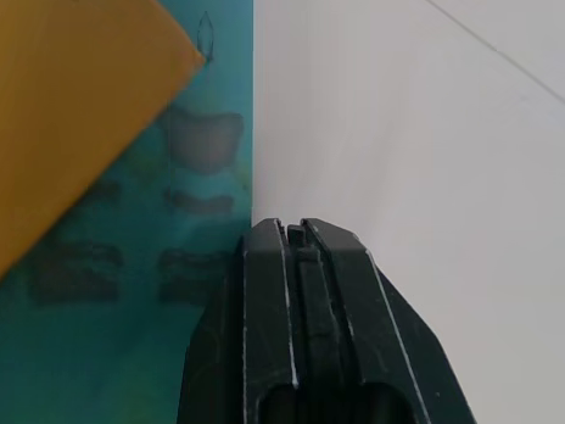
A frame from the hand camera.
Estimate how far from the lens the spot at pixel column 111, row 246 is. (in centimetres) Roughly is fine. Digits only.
9
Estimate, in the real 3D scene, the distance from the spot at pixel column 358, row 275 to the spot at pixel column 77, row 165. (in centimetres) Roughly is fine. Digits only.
5
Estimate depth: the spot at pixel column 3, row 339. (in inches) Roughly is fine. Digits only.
3
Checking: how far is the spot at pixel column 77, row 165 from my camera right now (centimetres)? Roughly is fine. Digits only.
8
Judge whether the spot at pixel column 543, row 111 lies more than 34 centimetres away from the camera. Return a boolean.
false
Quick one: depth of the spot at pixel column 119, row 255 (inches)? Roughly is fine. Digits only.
3
